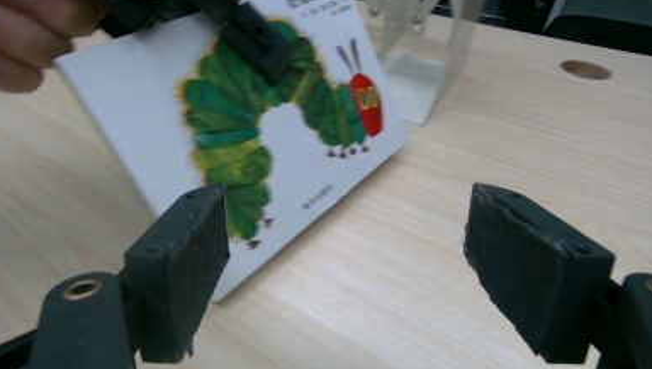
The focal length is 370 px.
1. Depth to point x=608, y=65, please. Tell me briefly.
Point x=608, y=65 lies at roughly 42.0 centimetres from the camera.
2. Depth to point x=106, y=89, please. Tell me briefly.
Point x=106, y=89 lies at roughly 15.4 centimetres from the camera.
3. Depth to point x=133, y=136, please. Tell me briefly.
Point x=133, y=136 lies at roughly 16.1 centimetres from the camera.
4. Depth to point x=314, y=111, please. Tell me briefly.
Point x=314, y=111 lies at roughly 22.2 centimetres from the camera.
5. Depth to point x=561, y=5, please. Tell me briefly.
Point x=561, y=5 lies at roughly 141.7 centimetres from the camera.
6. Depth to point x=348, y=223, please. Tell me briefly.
Point x=348, y=223 lies at roughly 23.4 centimetres from the camera.
